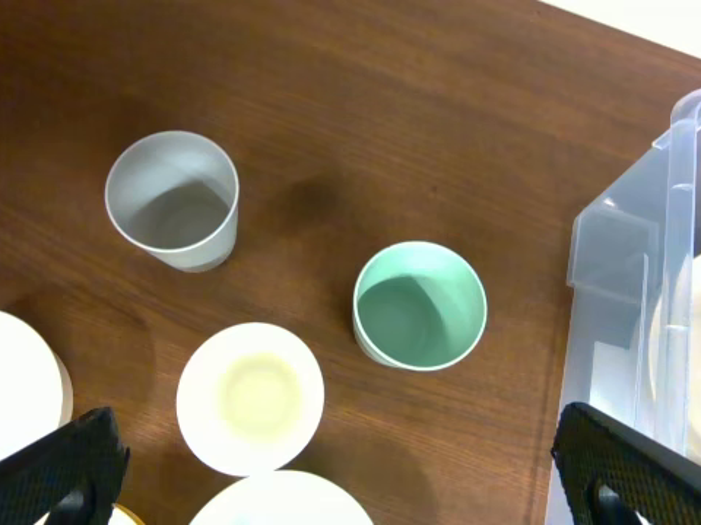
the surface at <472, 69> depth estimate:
17 inches
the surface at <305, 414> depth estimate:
10 inches
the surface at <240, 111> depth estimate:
16 inches
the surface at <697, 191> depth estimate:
13 inches
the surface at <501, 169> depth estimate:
16 inches
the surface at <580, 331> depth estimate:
14 inches
